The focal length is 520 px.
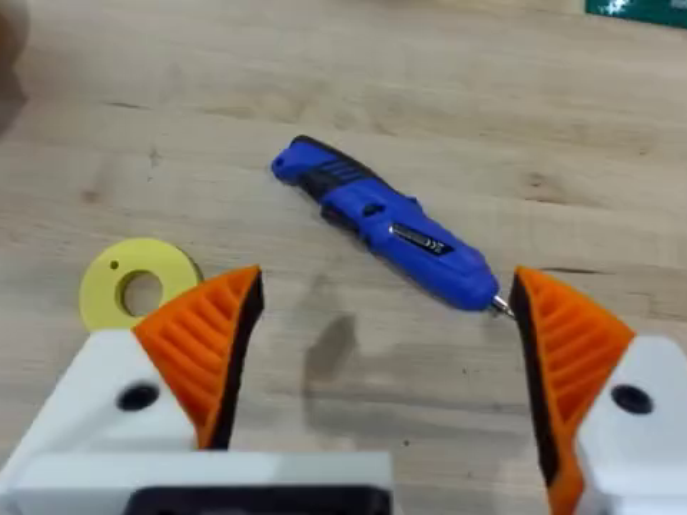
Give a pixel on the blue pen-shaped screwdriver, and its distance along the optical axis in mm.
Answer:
(387, 228), 403 mm

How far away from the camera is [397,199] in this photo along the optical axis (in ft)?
1.351

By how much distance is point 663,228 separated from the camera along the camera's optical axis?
44.7 centimetres

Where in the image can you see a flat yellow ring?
(136, 279)

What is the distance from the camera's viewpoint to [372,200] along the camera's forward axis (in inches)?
16.10

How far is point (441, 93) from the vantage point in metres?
0.471

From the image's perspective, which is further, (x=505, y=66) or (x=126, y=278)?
(x=505, y=66)

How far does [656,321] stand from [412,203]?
0.232m

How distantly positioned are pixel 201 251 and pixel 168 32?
0.207 meters

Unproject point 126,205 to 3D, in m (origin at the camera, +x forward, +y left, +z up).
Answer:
(0.446, 0.180, 0.044)

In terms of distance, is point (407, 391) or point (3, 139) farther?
point (3, 139)

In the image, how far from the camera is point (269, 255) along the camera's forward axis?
1.440 ft

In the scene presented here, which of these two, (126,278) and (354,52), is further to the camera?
(354,52)

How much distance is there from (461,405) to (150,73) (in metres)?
0.391

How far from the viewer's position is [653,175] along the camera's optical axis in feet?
1.498

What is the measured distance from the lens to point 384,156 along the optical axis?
45.8cm

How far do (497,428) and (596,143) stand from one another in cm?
26.7

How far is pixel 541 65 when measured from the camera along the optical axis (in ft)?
1.567

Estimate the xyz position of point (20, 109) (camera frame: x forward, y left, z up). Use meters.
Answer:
(0.463, 0.277, 0.128)
